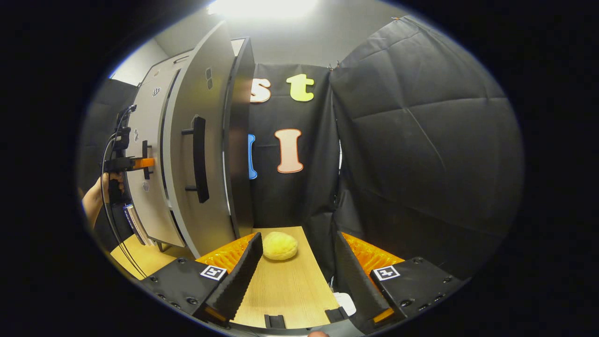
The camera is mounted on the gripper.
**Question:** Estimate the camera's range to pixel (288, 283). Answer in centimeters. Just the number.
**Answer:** 20.7

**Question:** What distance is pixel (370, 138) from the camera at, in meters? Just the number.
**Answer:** 0.303

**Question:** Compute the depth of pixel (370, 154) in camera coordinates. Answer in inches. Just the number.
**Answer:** 12.4

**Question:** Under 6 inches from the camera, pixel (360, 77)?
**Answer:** No

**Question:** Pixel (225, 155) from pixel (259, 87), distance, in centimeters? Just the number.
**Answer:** 37.6

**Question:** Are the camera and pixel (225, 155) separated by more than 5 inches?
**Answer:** Yes

